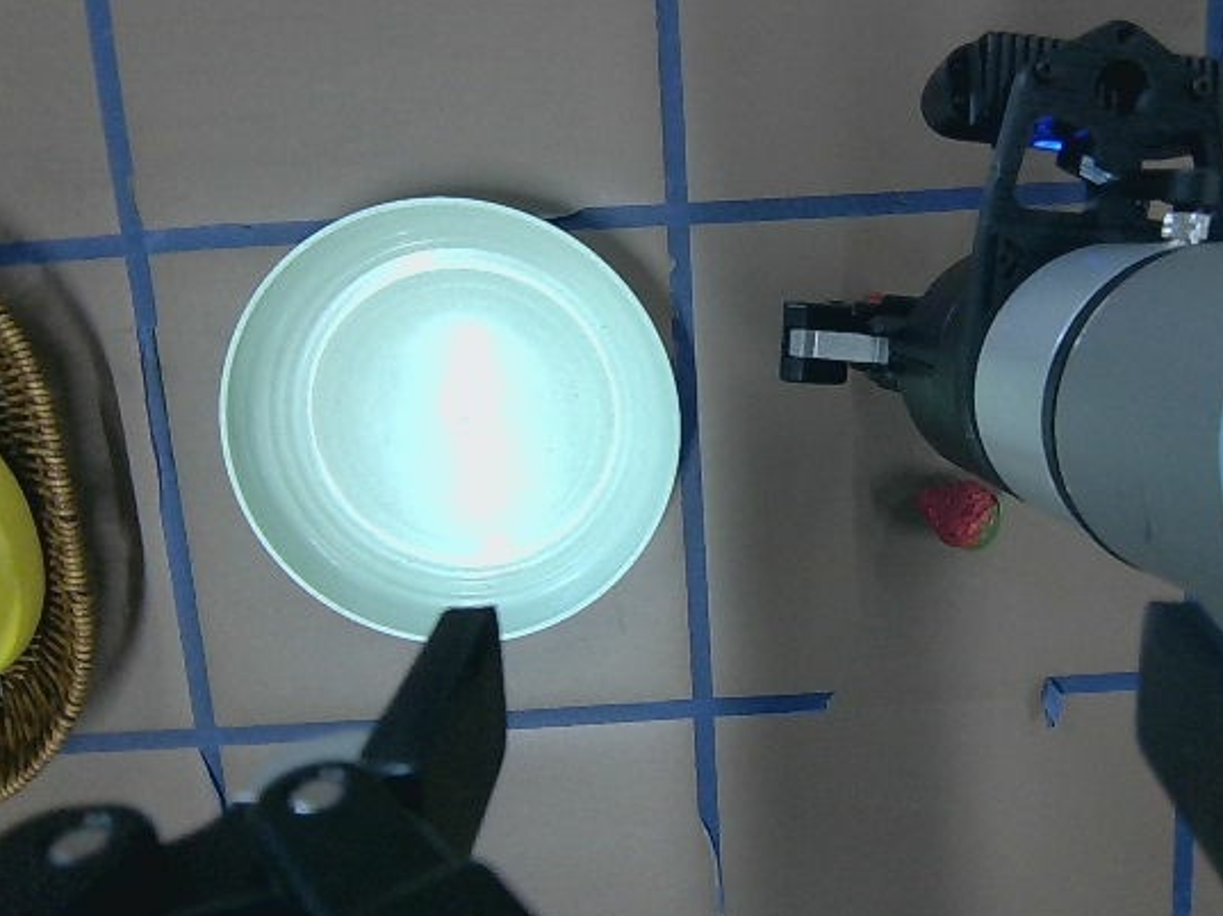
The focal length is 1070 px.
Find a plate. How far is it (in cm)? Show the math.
Location: (447, 402)
Edges: (222, 418), (677, 418)
Size in the image = 677 - 222 = 455 px
True size ≈ 19.6 cm
Depth = focal length × true size / size in the image = 1070 × 19.6 / 455 = 46.1 cm
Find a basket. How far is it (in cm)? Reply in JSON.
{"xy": [44, 689], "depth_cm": 47.9}
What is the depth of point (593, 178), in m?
0.466
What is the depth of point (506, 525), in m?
0.489
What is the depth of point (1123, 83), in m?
0.292
